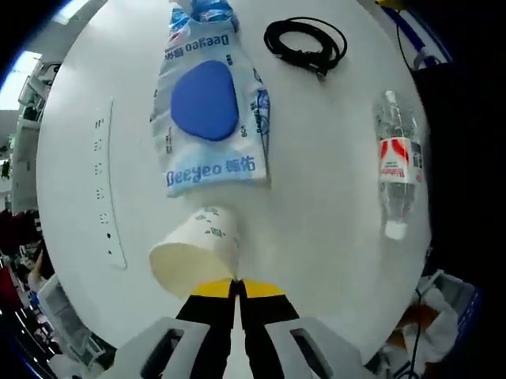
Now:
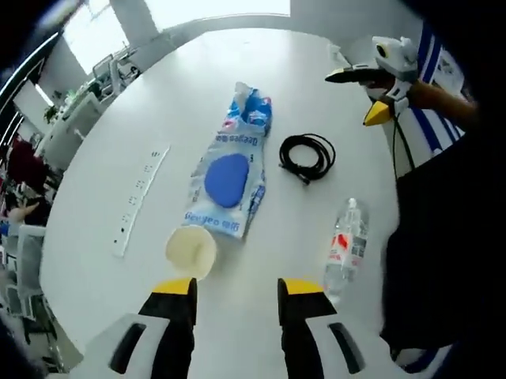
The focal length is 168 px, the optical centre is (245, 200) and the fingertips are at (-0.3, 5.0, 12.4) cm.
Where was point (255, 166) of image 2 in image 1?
[239, 67]
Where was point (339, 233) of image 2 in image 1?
[390, 138]
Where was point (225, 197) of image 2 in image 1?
[214, 125]
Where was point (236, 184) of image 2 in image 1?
[221, 101]
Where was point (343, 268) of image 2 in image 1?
[409, 187]
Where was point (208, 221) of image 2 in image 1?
[204, 173]
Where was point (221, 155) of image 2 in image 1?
[183, 74]
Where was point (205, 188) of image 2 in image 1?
[178, 125]
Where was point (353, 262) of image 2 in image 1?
[417, 177]
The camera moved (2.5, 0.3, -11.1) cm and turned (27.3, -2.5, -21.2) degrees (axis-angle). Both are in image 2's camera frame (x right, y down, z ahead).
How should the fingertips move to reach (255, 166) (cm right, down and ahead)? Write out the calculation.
Match in image 1: (239, 67)
Lens distortion: too large to triangulate
Depth by eye ≈ 32.3 cm
Right of the camera ≈ 2.1 cm
Down from the camera ≈ -6.8 cm
From the fingertips = (right, down, depth) - fingertips = (2.1, -6.8, 32.3) - (-0.3, 5.0, 12.4) = (2.4, -11.8, 19.9) cm
Between the fingers? no
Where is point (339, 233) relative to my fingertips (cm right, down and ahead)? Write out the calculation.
Match in image 1: (390, 138)
Lens distortion: too large to triangulate
Depth by eye ≈ 25.1 cm
Right of the camera ≈ 16.2 cm
Down from the camera ≈ 5.6 cm
From the fingertips = (right, down, depth) - fingertips = (16.2, 5.6, 25.1) - (-0.3, 5.0, 12.4) = (16.5, 0.6, 12.7) cm
Between the fingers? no
